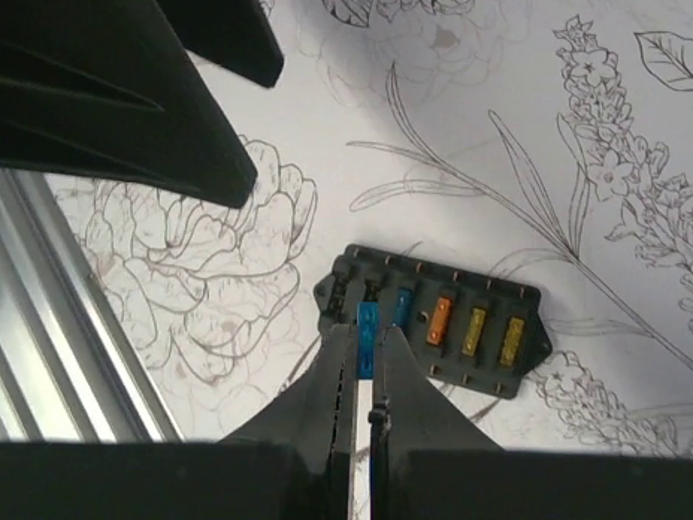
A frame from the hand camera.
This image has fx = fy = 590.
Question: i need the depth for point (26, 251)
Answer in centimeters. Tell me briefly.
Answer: In camera coordinates, point (26, 251) has a depth of 34.2 cm.

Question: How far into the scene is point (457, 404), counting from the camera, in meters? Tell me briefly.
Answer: The range from the camera to point (457, 404) is 0.270 m.

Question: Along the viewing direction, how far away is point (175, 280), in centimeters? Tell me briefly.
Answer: The range from the camera to point (175, 280) is 31.7 cm.

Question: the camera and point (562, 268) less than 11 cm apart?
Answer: Nope

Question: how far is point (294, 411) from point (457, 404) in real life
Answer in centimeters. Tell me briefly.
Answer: The distance separating point (457, 404) and point (294, 411) is roughly 19.6 cm.

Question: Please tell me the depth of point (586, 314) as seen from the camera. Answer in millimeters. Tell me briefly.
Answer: The estimated depth of point (586, 314) from the camera is 261 mm.

